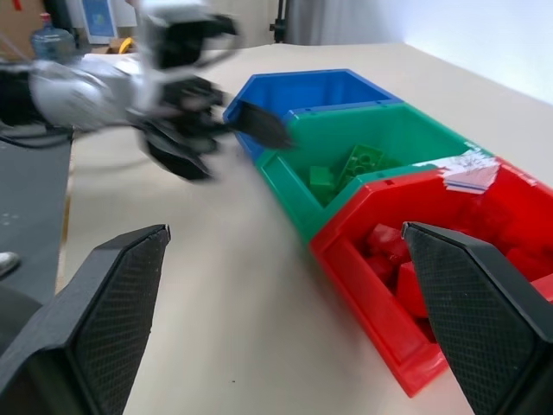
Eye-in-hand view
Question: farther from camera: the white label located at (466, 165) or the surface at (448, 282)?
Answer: white label located at (466, 165)

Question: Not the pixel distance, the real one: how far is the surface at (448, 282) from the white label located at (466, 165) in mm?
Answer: 230

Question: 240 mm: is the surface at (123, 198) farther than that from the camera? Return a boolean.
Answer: true

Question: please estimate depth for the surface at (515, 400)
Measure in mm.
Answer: 60

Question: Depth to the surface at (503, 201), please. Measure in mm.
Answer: 276

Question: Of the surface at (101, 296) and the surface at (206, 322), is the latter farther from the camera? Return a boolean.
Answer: true

